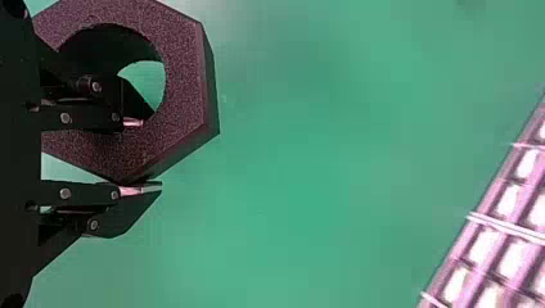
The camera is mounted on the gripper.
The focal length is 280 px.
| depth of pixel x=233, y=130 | 0.28 metres |
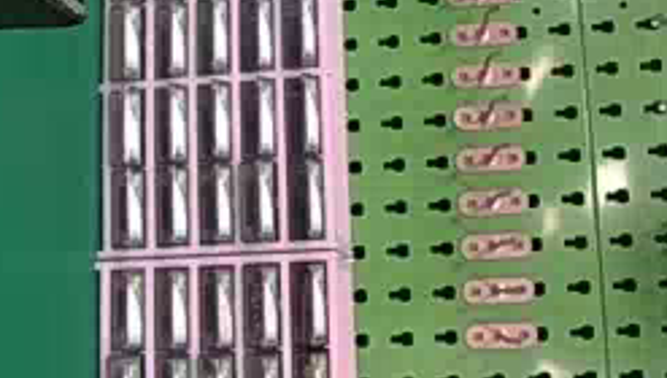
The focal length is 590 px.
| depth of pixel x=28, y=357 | 0.44 metres |
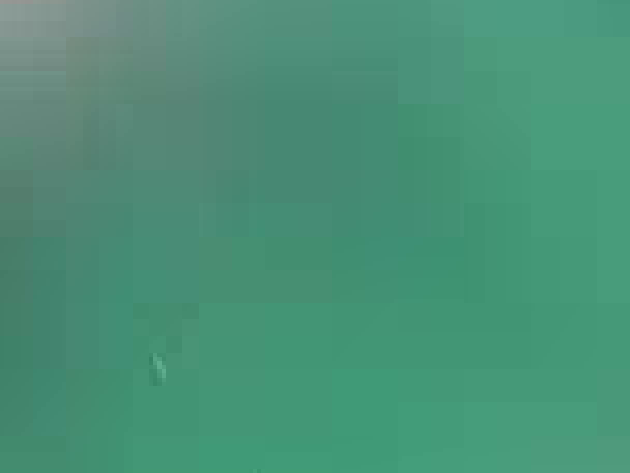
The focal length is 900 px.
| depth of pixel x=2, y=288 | 0.25 metres |
